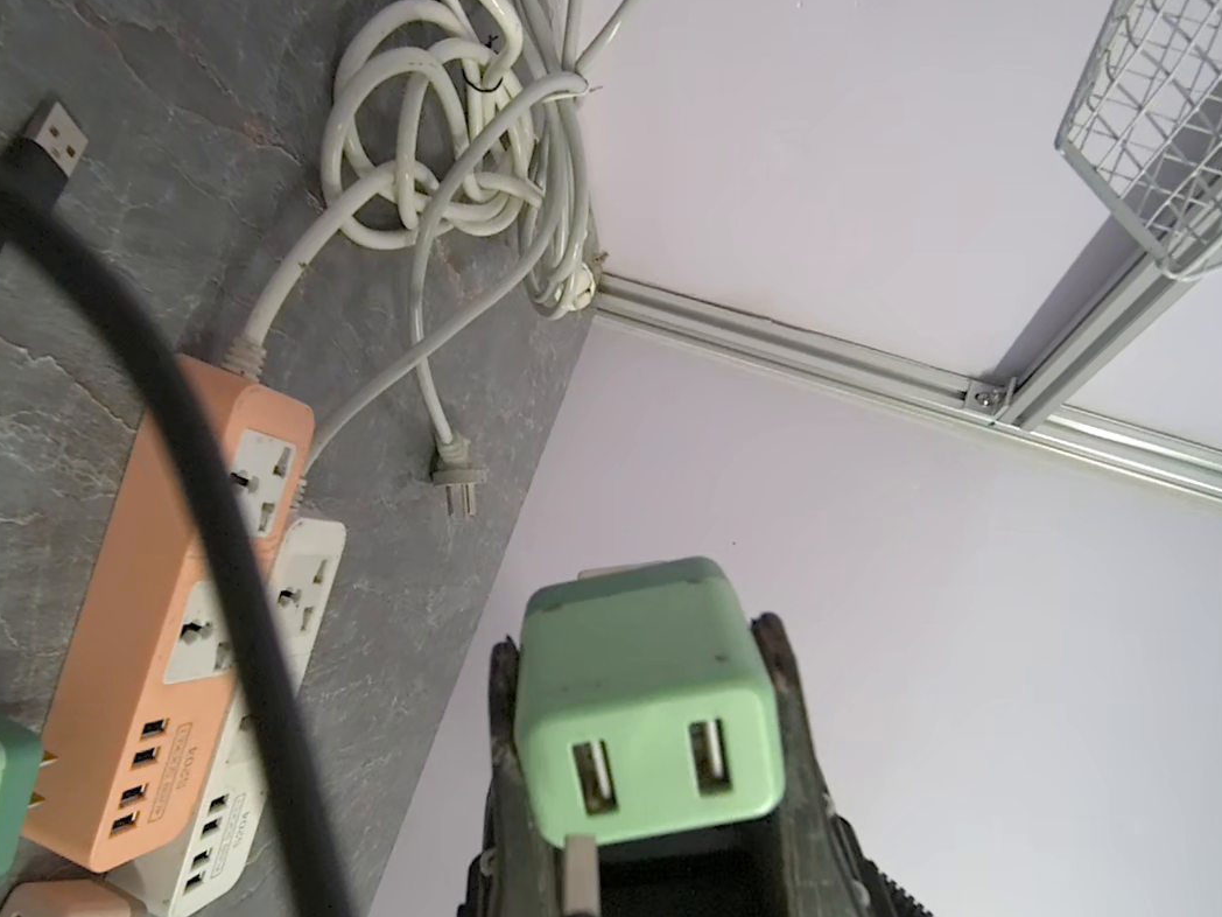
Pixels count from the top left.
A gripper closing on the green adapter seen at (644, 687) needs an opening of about 1.4 in.
